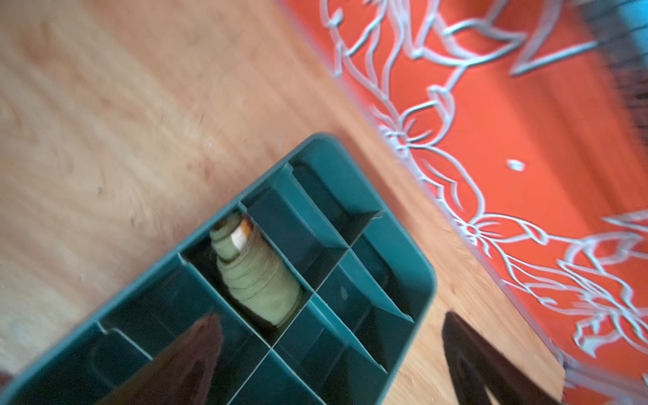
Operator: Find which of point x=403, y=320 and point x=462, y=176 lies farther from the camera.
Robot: point x=462, y=176
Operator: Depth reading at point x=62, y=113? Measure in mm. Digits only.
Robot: 226
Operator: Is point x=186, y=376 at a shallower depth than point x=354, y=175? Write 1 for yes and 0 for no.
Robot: 1
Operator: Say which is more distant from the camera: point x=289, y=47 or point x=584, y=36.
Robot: point x=289, y=47
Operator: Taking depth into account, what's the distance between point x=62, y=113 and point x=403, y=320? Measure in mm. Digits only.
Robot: 417
